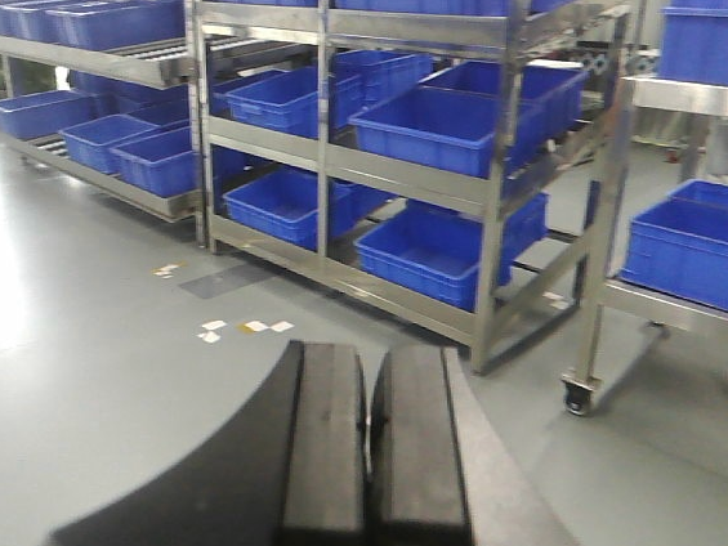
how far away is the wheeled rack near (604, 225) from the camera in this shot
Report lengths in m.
Approximately 1.48 metres
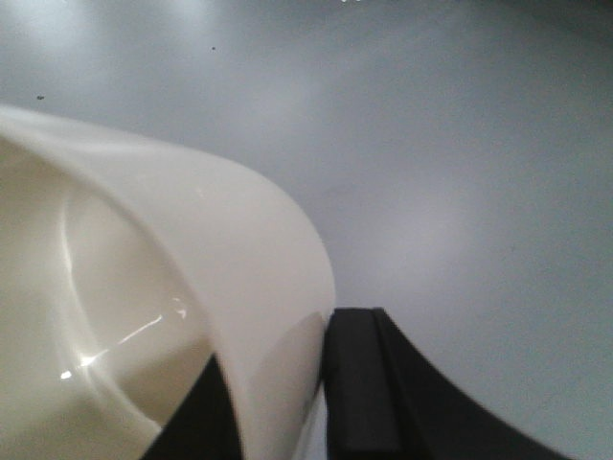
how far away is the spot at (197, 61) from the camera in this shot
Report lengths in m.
Approximately 1.97 metres
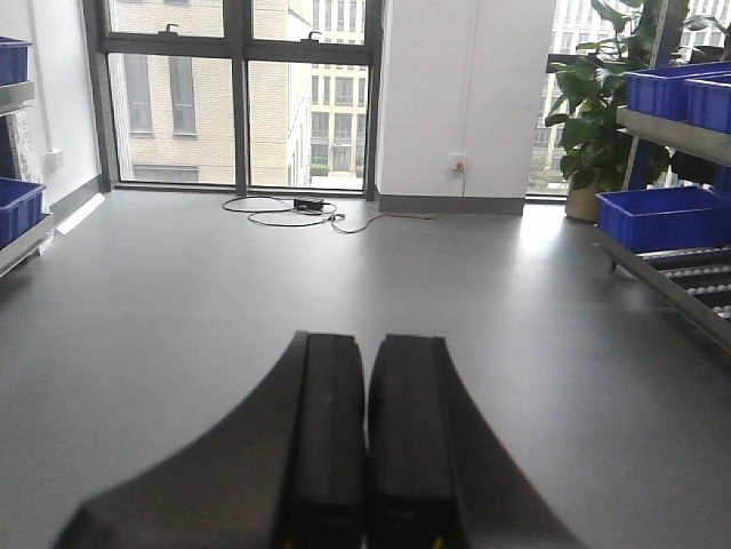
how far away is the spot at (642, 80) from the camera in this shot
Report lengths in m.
Approximately 2.18 metres
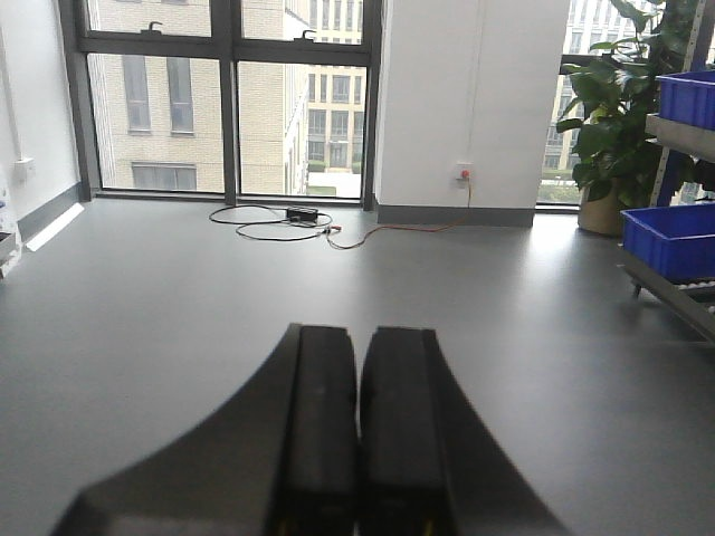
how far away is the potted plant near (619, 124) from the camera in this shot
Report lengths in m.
Approximately 2.74 metres
